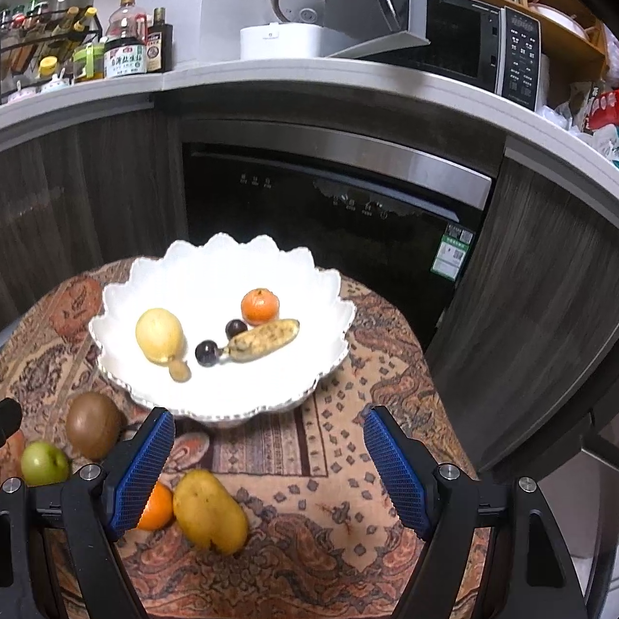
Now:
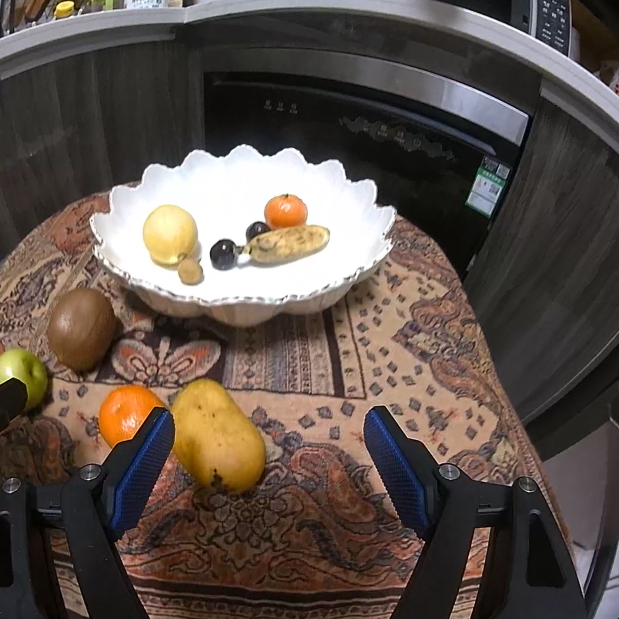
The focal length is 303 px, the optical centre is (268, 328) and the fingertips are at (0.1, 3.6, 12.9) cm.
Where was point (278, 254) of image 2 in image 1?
[253, 352]
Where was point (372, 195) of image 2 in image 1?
[336, 287]
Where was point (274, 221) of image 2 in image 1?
[250, 317]
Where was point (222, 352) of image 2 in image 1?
[210, 442]
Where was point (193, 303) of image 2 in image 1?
[184, 416]
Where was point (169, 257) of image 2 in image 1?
[160, 357]
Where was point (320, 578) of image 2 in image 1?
[294, 611]
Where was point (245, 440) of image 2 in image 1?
[232, 517]
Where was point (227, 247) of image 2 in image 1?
[209, 348]
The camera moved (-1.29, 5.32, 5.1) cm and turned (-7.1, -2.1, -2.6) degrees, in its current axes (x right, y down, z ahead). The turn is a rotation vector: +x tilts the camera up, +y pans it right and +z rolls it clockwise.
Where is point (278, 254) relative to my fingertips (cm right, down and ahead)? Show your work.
Same point in image 1: (253, 352)
Lens distortion: small
Corrected for the turn = (253, 352) rotated by (7.1, 2.1, 2.6) degrees = (264, 314)
Disparity in y = 314 - 254 = 60 px
Pixels from centre = 314 - 328 = -14 px
Depth = (focal length * move down - pixels from centre * move ahead) / disparity = (303 * 5.32 - (-14) * 5.1) / 60 = (1611.96 - (-71.4)) / 60 = 1683.36 / 60 = 28.1 cm
Right of the camera ~ 0.9 cm
Down from the camera ~ -7.0 cm
Offset = (right, down, depth) - fingertips = (0.9, -7.0, 28.1) - (0.1, 3.6, 12.9) = (0.8, -10.6, 15.2) cm
Would closing now pinch that exact spot? no
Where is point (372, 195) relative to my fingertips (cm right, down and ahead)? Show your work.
Same point in image 1: (336, 287)
Lens distortion: too large to triangulate
Depth by eye ~ 28.4 cm
Right of the camera ~ 11.0 cm
Down from the camera ~ -14.0 cm
Offset = (right, down, depth) - fingertips = (11.0, -14.0, 28.4) - (0.1, 3.6, 12.9) = (10.9, -17.6, 15.5) cm
Would closing now pinch that exact spot? no
